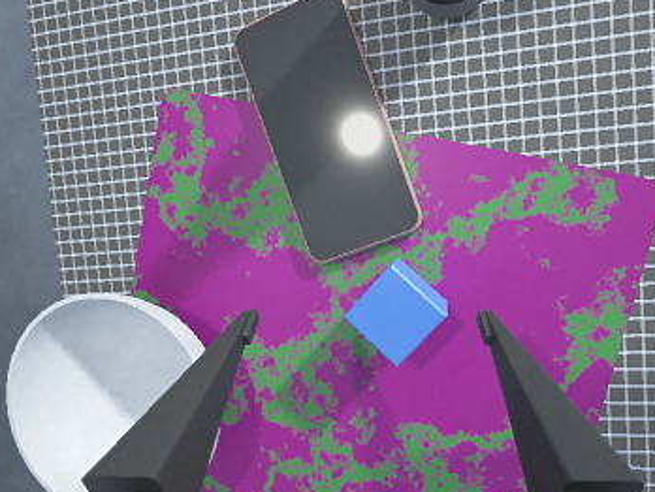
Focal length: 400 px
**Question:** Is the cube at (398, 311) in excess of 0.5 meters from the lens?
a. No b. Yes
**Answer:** a

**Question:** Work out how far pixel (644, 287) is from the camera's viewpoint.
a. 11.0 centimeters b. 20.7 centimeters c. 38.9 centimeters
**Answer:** b

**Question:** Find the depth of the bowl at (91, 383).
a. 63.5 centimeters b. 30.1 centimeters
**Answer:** b

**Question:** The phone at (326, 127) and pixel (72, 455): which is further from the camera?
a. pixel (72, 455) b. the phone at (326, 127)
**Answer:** a

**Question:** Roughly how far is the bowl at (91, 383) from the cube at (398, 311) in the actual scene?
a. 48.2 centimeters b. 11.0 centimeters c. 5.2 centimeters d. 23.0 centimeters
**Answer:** d

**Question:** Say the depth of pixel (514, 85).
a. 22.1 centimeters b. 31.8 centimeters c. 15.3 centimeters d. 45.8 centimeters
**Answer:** a

